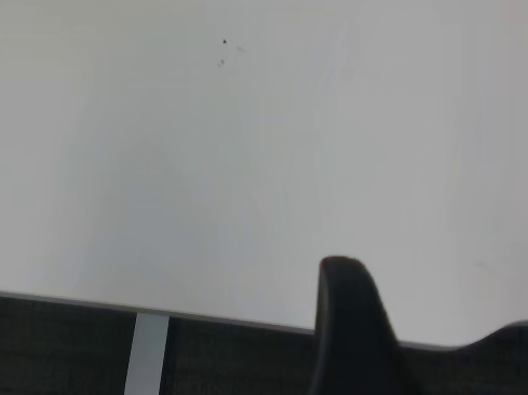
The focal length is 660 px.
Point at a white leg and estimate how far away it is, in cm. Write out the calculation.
Position in the image: (145, 363)
Endpoints: (130, 357), (162, 362)
Size in the image = sqrt((162 - 130)**2 + (362 - 357)**2) = 32 px
Real size ~ 6.6 cm
Depth = focal length * real size / size in the image = 660 * 6.6 / 32 = 136.1 cm
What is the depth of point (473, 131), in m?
0.531
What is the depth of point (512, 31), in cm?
57.2
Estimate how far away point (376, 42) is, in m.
0.571
